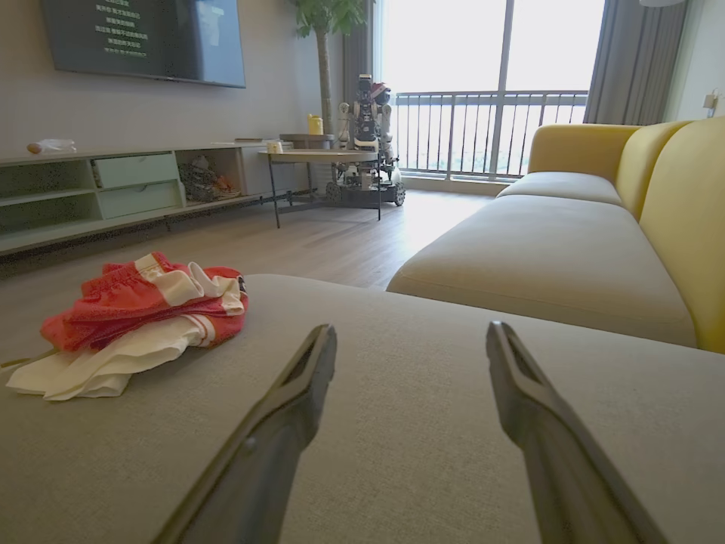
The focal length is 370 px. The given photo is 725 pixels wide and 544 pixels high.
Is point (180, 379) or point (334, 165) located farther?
point (334, 165)

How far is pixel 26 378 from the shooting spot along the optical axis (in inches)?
15.35

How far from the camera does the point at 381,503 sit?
0.773 feet

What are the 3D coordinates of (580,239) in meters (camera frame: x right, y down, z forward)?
(0.555, -0.084, 0.901)

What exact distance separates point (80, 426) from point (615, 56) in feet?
13.48

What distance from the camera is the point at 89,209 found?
2.08 meters

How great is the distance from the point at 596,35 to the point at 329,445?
4239mm

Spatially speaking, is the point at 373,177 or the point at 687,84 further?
the point at 373,177

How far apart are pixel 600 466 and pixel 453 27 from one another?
4640 mm

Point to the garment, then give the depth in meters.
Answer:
(140, 317), 0.411 meters

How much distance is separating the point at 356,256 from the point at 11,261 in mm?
1789

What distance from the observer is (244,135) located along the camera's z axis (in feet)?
10.47

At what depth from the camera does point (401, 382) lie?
34.4cm

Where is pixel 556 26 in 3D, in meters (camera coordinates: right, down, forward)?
(1.785, -2.279, 3.379)

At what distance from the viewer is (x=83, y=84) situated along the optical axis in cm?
221.2

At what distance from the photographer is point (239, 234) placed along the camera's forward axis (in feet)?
8.15

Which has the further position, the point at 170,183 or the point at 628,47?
the point at 628,47

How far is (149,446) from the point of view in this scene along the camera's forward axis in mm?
305
